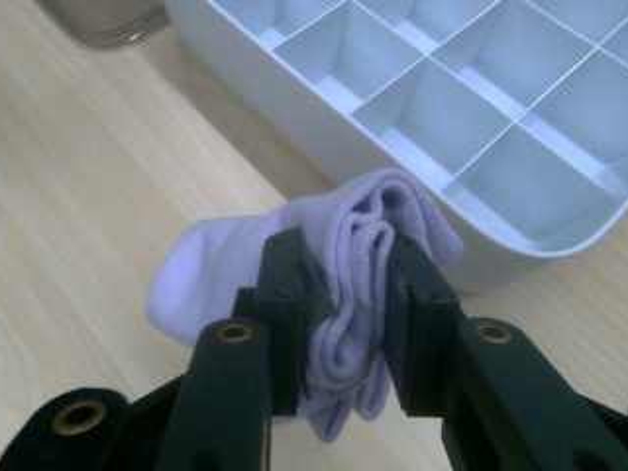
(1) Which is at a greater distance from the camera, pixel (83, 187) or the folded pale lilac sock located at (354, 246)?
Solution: pixel (83, 187)
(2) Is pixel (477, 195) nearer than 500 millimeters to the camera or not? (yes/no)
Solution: yes
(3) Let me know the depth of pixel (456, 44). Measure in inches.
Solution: 10.4 inches
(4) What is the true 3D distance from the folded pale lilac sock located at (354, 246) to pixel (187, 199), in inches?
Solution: 7.8 inches
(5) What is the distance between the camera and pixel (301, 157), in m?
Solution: 0.279 meters
